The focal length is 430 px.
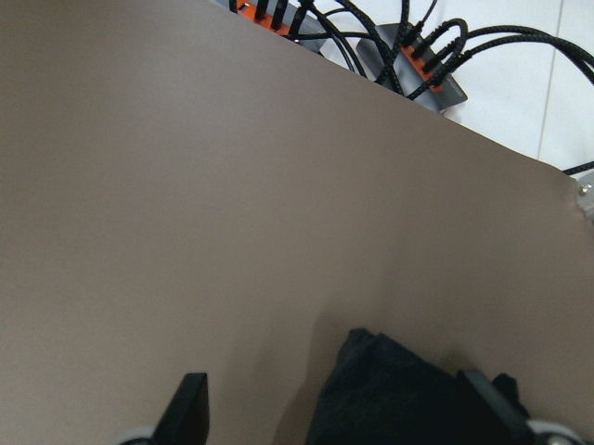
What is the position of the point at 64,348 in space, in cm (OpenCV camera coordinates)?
(-10.7, 5.7, 19.8)

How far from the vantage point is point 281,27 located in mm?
341

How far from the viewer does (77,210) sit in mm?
220

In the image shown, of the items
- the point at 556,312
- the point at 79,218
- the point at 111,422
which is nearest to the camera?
the point at 111,422

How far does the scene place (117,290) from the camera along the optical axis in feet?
0.699

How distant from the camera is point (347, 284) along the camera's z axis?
245mm

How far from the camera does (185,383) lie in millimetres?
132

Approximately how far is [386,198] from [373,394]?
0.377ft

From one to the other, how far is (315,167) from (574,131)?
0.333m

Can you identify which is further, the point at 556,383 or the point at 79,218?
the point at 556,383

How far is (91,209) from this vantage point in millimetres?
222

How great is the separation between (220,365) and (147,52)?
0.185 metres

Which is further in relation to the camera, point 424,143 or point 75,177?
point 424,143

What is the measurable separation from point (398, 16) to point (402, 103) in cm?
17.6

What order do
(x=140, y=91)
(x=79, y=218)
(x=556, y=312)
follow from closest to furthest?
(x=79, y=218) → (x=140, y=91) → (x=556, y=312)

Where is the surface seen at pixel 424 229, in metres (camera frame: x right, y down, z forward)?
(0.079, 0.003, 0.269)

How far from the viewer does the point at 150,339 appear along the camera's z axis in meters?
0.209

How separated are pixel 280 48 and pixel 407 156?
0.109 metres

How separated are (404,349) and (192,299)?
11.5 centimetres

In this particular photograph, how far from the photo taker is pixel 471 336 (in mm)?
254

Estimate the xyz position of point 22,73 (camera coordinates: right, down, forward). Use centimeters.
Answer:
(-15.0, -8.3, 23.4)

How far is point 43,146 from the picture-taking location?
226mm

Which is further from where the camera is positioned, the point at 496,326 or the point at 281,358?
the point at 496,326
